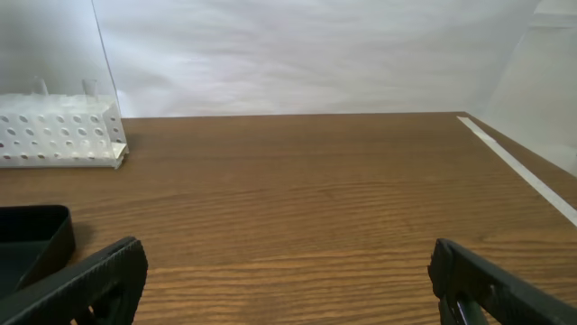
> Straight-line check: does the tray at (x=32, y=236) lie more than 60 centimeters from the fingertips? Answer yes or no.
No.
> From the tray at (x=32, y=236), which vertical direction in the image leads to the rack at (x=59, y=133)? Say up or down.
Up.
> Which horizontal side of the robot's hand does the rack at (x=59, y=133) occupy in the photo?
Left.
